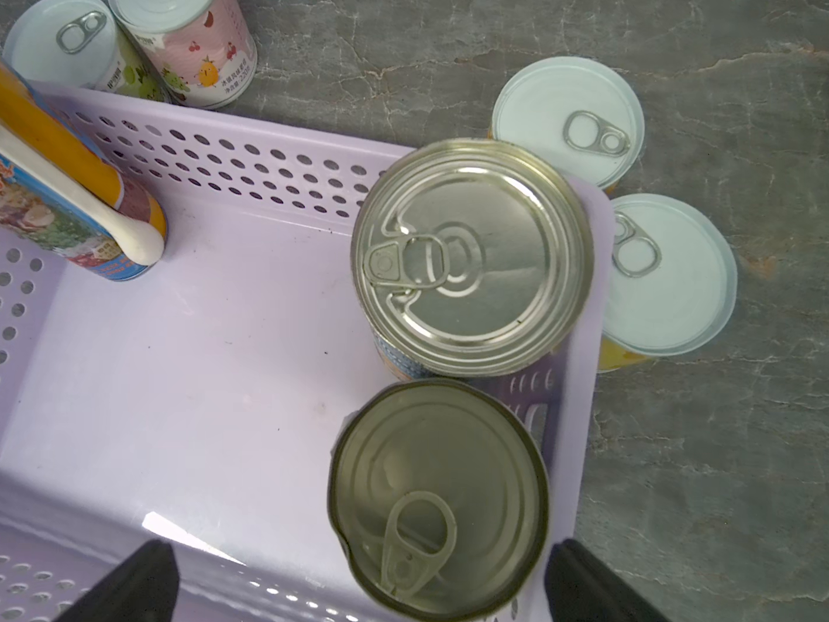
How do I reposition the tool tip sideways and up or down so it's aimed at the dull-topped can at pixel (192, 37)? In mm, please. No need to be exact.
105 millimetres left / 137 millimetres up.
Is the basket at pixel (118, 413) positioned to the left or right of the gripper in this frame?
Left.
Compute the displacement from the fingertips to the pale-lidded tin at pixel (473, 237) in the end-effector frame. In mm, please. No need to be exact.
41 millimetres right / 56 millimetres up / 81 millimetres forward.
Tell me whether the jaws would still fall short of the basket once pushed 70 millimetres along their axis.
Yes.
